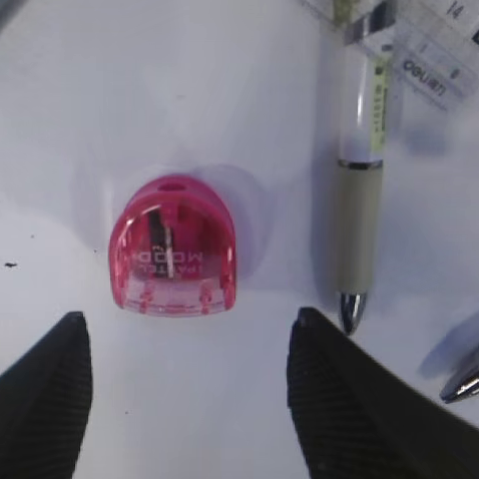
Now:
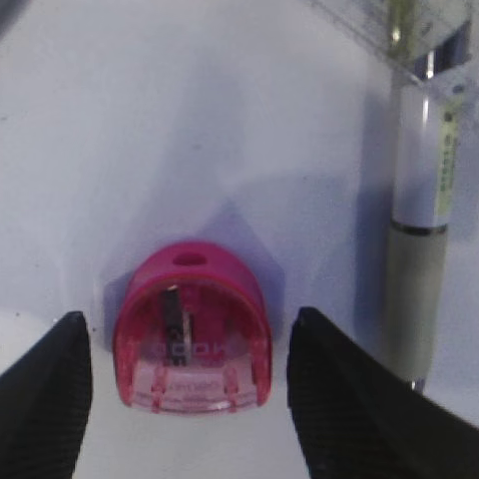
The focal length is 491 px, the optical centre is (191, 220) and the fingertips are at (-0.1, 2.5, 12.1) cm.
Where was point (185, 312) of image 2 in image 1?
[166, 229]
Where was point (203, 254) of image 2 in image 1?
[184, 184]
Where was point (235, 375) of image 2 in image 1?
[209, 288]
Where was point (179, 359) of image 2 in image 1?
[161, 265]
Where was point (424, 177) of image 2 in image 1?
[362, 121]
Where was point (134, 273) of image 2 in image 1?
[128, 199]
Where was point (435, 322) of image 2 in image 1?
[375, 241]
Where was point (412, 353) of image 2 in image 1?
[357, 268]
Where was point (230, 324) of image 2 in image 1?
[203, 239]
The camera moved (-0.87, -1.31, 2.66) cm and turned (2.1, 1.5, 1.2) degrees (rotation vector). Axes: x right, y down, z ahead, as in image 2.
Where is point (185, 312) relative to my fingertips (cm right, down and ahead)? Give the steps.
Match in image 1: (166, 229)
Lens distortion: small
With the camera's turn undone = (166, 229) rotated by (-2.1, -1.5, -1.2) degrees = (153, 248)
Shift in y = 248 - 312 = -64 px
Pixels from centre = 248 - 220 = 28 px
Depth = (focal length * move down - pixels from centre * move ahead) / shift = (491 * (-1.31) - 28 * 2.66) / (-64) = (-643.21 - 74.48) / (-64) = -717.69 / (-64) = 11.2 cm
Right of the camera = (x - centre x) * depth / focal length = (185 - 191) * 11.2 / 491 = -0.1 cm
Down from the camera = (y - centre y) * depth / focal length = (312 - 220) * 11.2 / 491 = 2.1 cm
From the fingertips = (right, down, depth) - fingertips = (-0.1, 2.1, 11.2) - (-0.1, 2.5, 12.1) = (0.0, -0.4, -0.9) cm
Would closing now pinch that exact spot? yes
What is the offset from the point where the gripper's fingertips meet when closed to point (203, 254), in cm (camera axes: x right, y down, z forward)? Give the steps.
Match in image 1: (184, 184)
Lens distortion: small
With the camera's turn undone = (184, 184) rotated by (-2.1, -1.5, -1.2) degrees = (171, 202)
Shift in y = 202 - 254 = -52 px
Pixels from centre = 202 - 220 = -18 px
Depth = (focal length * move down - pixels from centre * move ahead) / shift = (491 * (-1.31) - (-18) * 2.66) / (-52) = (-643.21 - (-47.88)) / (-52) = -595.33 / (-52) = 11.4 cm
Right of the camera = (x - centre x) * depth / focal length = (203 - 191) * 11.4 / 491 = 0.3 cm
Down from the camera = (y - centre y) * depth / focal length = (254 - 220) * 11.4 / 491 = 0.8 cm
From the fingertips = (right, down, depth) - fingertips = (0.3, 0.8, 11.4) - (-0.1, 2.5, 12.1) = (0.4, -1.7, -0.7) cm
Would closing now pinch that exact spot? no
